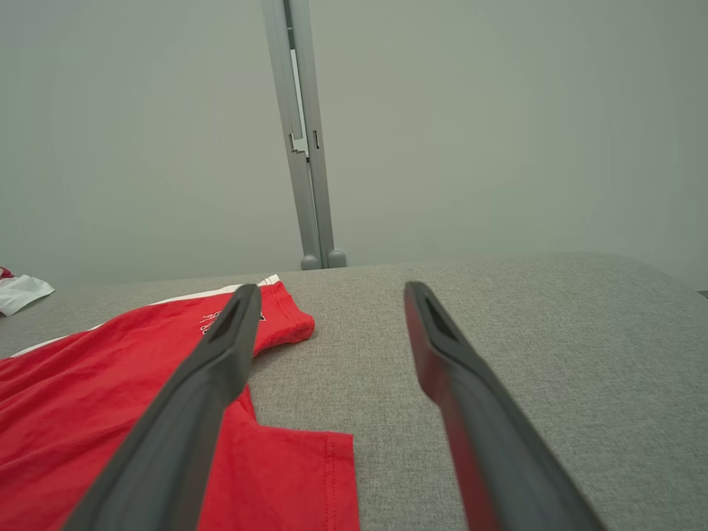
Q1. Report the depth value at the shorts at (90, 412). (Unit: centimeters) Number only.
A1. 23

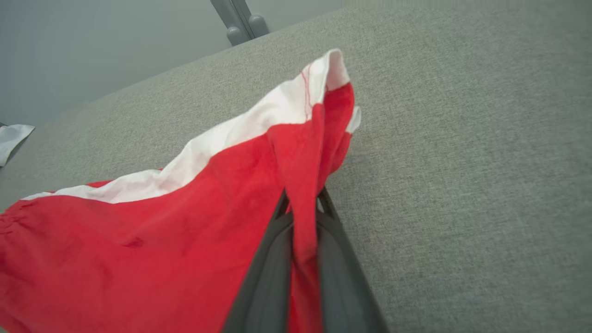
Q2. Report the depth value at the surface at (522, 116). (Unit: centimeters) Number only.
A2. 14

